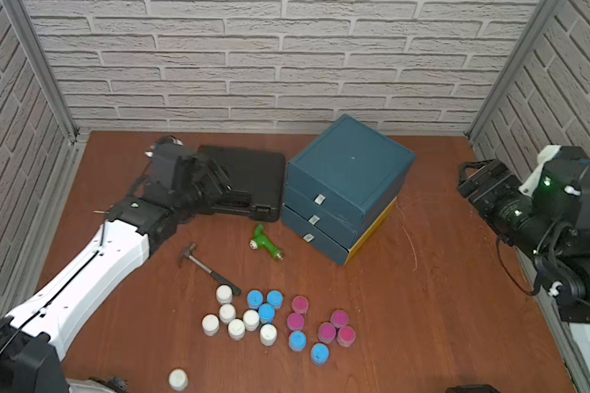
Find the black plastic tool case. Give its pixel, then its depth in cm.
(223, 179), 74.9 cm
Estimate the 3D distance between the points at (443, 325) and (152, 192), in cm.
67.5
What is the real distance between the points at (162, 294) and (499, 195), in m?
0.681
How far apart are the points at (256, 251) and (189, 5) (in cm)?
58.7
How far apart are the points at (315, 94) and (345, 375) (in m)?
0.708
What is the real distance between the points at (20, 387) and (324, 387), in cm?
57.4
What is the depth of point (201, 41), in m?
1.035
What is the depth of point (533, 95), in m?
1.019
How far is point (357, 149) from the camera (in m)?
0.909
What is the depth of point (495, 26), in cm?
100.9
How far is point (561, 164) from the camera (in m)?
0.476
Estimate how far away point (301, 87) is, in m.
1.149
